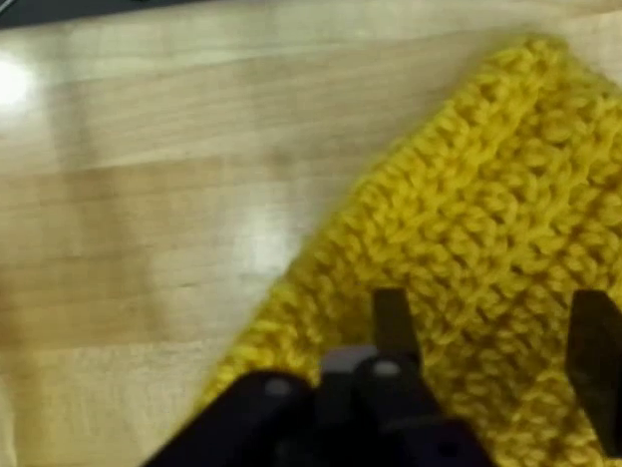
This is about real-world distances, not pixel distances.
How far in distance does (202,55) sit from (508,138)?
0.305ft

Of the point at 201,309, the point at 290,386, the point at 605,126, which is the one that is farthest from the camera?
the point at 201,309

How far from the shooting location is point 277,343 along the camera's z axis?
0.170m

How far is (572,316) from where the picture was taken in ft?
0.524

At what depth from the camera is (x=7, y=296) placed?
8.85 inches

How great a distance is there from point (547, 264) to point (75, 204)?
13.6cm

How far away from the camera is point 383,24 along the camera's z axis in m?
0.204

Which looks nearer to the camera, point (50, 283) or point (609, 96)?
point (609, 96)

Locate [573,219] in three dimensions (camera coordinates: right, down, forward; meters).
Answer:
(0.063, -0.003, 0.171)

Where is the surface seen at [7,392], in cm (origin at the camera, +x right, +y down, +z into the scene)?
(-9.0, 4.8, 22.3)

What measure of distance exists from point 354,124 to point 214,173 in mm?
42

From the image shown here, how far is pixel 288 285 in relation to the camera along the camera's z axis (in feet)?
0.577

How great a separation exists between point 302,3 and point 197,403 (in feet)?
0.372

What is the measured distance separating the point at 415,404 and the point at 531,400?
0.219 ft

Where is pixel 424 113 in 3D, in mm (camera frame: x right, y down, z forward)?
(31, -33, 201)

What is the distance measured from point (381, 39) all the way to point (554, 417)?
0.111 metres

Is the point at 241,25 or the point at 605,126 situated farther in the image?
the point at 241,25

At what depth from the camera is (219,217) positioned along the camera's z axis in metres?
0.212

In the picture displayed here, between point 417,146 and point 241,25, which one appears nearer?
point 417,146

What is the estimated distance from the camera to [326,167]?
206mm

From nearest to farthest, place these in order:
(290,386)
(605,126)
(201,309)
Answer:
(290,386) < (605,126) < (201,309)

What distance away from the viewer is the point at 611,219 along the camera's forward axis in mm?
168

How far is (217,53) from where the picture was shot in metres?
0.214
